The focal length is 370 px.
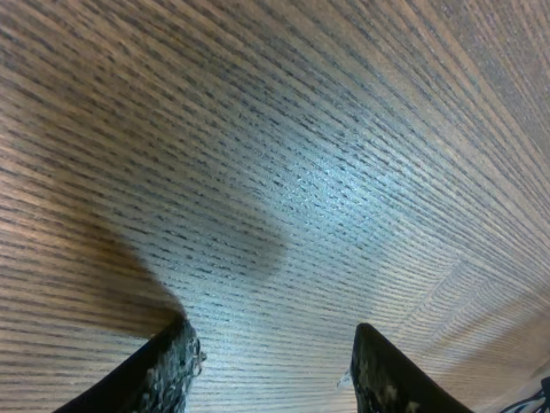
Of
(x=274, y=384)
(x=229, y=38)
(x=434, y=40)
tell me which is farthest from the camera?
(x=274, y=384)

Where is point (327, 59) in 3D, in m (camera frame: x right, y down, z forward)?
(0.010, -0.029, 0.074)

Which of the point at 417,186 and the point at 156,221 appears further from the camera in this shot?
the point at 417,186

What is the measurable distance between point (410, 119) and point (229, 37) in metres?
0.052

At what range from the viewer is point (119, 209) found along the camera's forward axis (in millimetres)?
71

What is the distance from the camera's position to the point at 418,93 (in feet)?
0.295

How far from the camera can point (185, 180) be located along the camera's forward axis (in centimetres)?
7.4

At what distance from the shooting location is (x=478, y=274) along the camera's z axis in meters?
0.164

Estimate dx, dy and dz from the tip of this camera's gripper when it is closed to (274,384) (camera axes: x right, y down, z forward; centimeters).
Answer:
(0.0, 3.1, 3.9)

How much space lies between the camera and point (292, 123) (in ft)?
0.257

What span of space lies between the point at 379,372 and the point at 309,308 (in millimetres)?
47

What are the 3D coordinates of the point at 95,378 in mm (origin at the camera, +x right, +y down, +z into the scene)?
(-45, 43, 92)

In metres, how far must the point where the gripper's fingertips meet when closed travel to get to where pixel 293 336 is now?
0.030

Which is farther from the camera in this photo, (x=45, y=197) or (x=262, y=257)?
(x=262, y=257)

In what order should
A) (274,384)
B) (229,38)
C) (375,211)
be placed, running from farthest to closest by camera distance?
(274,384), (375,211), (229,38)

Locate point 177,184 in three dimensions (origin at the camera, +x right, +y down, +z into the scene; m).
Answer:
(-0.019, -0.004, 0.074)

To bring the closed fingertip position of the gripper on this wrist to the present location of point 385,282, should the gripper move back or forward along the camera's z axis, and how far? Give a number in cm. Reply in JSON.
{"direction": "forward", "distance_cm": 3.6}

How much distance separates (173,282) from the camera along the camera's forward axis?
0.285 ft

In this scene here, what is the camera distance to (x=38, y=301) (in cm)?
7.4

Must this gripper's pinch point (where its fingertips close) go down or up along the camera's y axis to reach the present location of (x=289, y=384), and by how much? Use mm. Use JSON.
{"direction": "down", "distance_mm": 33}

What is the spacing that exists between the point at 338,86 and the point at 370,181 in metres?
0.030

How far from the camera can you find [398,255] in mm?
125

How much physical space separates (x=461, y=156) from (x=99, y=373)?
11.6cm

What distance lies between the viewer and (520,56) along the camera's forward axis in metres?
0.100

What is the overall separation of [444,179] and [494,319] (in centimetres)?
14.0

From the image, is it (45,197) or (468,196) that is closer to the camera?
(45,197)

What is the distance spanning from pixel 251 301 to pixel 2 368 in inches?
2.27
